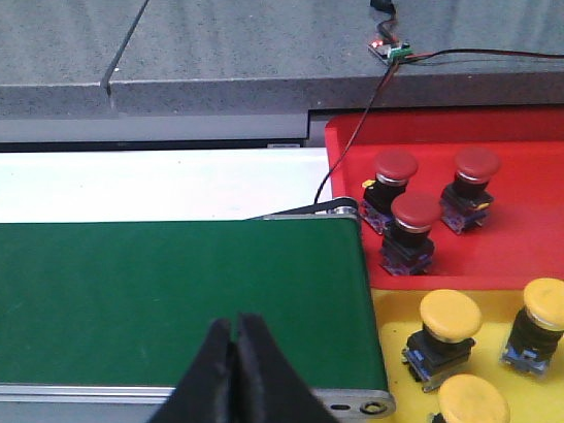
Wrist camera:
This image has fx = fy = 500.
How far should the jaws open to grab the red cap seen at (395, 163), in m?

0.036 m

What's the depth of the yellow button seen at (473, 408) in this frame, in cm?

28.4 cm

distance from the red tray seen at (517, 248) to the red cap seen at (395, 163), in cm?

13.7 cm

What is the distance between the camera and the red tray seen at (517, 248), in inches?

18.0 in

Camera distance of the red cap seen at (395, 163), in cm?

44.1 cm

